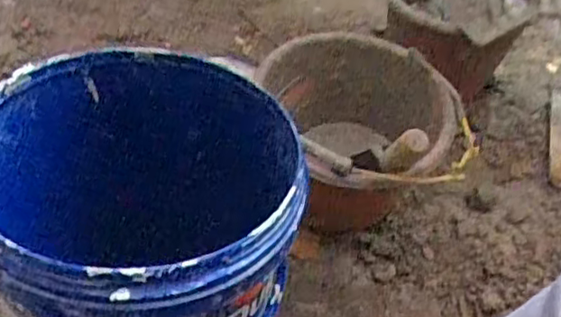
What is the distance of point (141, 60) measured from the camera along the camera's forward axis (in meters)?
0.665

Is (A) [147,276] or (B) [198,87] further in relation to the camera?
(B) [198,87]

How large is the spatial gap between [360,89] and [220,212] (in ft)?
1.251

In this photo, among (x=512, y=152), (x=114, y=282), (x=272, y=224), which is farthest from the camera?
(x=512, y=152)

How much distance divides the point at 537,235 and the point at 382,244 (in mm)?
228

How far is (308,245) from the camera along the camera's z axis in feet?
2.947

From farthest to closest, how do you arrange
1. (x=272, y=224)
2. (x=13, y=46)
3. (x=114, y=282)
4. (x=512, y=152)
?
(x=13, y=46), (x=512, y=152), (x=272, y=224), (x=114, y=282)

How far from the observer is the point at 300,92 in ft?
3.191

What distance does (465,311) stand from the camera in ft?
2.815

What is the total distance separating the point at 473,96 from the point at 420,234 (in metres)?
0.285

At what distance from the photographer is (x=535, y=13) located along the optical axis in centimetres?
97.2

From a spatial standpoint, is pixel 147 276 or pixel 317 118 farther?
pixel 317 118

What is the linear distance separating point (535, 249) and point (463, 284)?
12.4cm

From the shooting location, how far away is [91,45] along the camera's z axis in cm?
117.1

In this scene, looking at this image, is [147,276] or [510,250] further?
[510,250]

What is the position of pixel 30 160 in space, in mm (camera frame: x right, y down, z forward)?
(-254, 2, 652)

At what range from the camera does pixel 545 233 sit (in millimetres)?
933

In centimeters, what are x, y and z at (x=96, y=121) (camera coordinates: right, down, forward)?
(-19.5, -3.9, 67.9)

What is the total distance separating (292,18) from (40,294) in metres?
0.898

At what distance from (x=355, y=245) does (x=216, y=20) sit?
52.9 cm

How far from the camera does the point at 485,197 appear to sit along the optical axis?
0.976 metres

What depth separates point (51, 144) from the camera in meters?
0.665

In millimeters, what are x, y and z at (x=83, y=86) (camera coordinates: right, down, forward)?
(-202, -74, 658)
